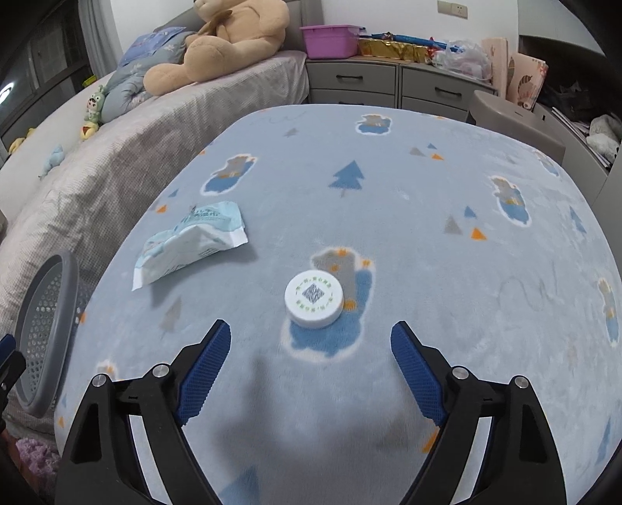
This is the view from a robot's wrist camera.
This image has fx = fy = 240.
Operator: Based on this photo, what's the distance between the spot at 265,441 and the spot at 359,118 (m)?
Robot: approx. 0.423 m
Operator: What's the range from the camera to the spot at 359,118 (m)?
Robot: approx. 0.337 m
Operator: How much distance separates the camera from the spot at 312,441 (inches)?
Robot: approx. 4.3 in
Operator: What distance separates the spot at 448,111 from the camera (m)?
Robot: approx. 0.821 m
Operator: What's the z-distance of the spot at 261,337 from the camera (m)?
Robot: approx. 0.152 m
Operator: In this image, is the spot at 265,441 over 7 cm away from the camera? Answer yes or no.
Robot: yes
